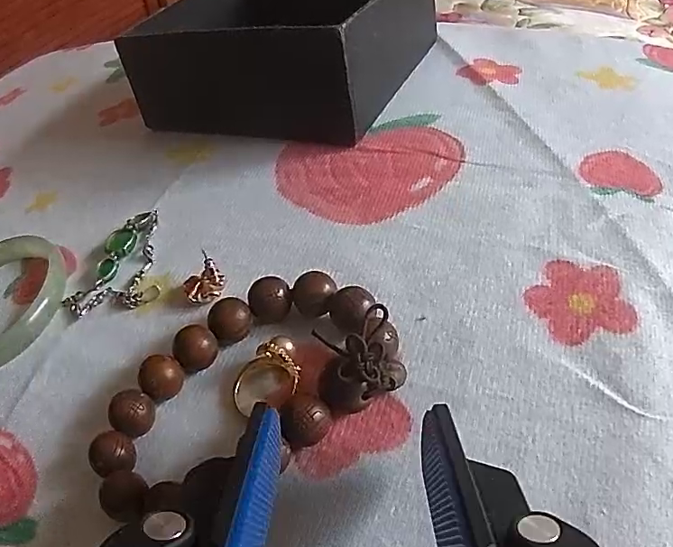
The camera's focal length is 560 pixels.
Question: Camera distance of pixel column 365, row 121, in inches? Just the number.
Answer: 9.5

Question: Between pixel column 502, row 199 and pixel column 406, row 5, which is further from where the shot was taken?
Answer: pixel column 406, row 5

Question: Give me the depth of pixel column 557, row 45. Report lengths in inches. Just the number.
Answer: 11.7

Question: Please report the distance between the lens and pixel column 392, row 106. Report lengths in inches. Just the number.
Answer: 10.3

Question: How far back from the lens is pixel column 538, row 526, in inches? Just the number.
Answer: 3.0

